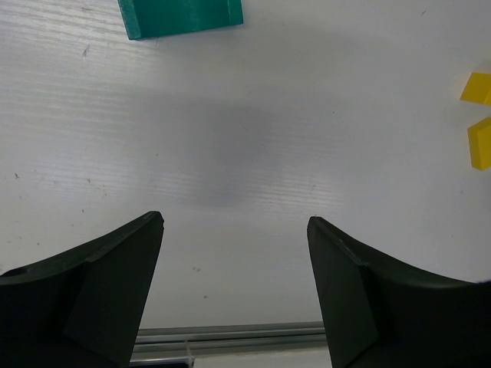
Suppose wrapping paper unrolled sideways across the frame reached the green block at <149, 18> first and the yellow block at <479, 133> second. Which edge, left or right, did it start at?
left

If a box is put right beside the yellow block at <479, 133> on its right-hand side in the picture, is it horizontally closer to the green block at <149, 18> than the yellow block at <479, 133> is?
no

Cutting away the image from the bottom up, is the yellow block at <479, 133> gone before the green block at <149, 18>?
yes

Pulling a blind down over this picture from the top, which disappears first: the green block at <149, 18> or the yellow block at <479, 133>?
the green block

